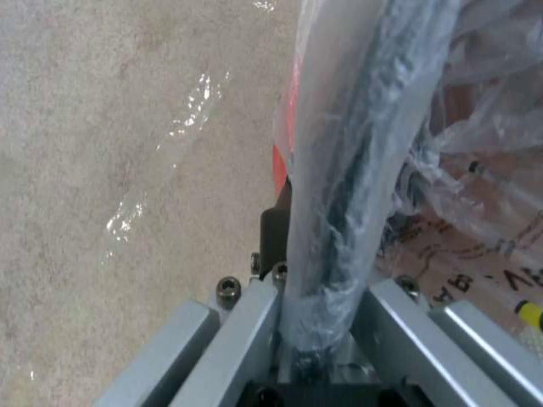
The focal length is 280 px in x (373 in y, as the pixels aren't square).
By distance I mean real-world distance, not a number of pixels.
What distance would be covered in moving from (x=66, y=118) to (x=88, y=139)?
4.7cm

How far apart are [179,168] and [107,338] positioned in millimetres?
227

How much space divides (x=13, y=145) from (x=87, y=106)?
131mm

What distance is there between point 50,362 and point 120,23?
1.394 ft

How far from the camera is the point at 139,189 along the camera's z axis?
43.5 cm

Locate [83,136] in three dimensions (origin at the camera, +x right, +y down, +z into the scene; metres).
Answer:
(-0.301, -0.080, 0.441)

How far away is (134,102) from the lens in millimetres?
445

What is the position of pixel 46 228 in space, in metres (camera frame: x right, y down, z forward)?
(-0.355, 0.031, 0.431)

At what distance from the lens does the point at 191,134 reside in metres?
0.441

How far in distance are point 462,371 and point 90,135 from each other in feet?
1.697

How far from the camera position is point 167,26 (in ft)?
1.507

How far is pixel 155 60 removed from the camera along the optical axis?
45.1 cm

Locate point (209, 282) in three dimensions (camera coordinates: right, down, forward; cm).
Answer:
(-9.3, 9.3, 42.7)

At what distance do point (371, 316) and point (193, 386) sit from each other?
5.5cm

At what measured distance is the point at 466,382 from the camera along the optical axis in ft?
0.195

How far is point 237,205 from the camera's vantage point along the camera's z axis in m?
0.435

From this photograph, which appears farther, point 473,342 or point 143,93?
point 143,93

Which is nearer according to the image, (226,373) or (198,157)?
(226,373)

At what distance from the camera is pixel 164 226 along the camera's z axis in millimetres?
432

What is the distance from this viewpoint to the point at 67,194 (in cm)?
43.5
